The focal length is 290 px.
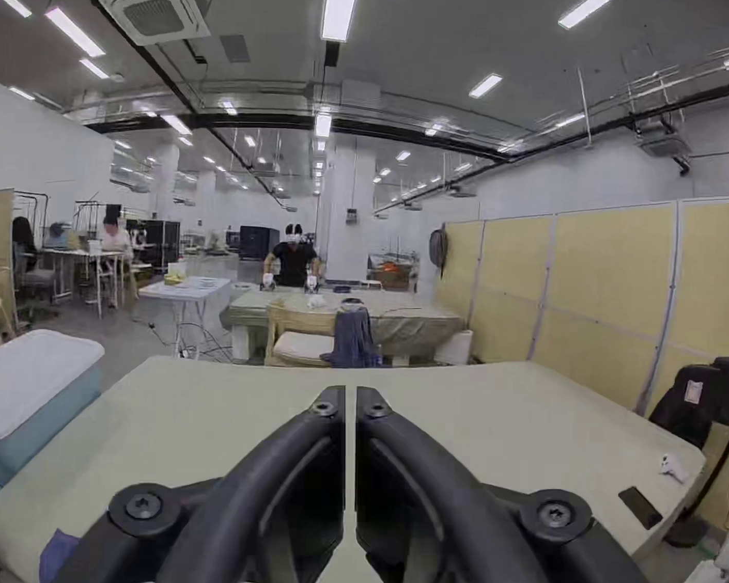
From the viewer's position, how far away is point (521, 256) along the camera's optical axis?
2181 mm

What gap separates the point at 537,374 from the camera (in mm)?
1332

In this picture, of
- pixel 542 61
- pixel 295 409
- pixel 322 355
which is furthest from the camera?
pixel 542 61

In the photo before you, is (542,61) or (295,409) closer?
(295,409)

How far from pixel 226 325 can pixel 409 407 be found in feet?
5.83

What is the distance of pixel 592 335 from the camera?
1411 mm

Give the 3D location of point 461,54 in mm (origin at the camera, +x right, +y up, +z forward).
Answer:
(2132, 4916, 4620)

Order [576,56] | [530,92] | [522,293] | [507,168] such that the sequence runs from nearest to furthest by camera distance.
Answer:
[522,293], [576,56], [530,92], [507,168]

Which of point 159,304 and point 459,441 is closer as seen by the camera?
point 459,441

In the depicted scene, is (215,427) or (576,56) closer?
(215,427)

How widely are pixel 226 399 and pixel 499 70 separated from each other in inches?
295.54

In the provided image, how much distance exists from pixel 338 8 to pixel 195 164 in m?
6.91

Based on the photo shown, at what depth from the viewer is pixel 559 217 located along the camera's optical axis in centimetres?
174.4

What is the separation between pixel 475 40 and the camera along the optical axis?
4.04 m

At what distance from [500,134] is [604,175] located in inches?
151.65

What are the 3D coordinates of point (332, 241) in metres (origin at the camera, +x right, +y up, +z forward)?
(-0.750, 1.176, 6.895)

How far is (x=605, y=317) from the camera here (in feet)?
4.35

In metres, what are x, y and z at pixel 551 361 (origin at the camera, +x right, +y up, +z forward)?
(1.271, -0.504, 1.729)

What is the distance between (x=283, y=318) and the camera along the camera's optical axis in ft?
4.69

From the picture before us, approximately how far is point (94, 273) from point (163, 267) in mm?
3065

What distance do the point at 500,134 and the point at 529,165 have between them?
145.4cm

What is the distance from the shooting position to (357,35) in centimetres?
439.1

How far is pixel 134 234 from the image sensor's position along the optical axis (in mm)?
4850
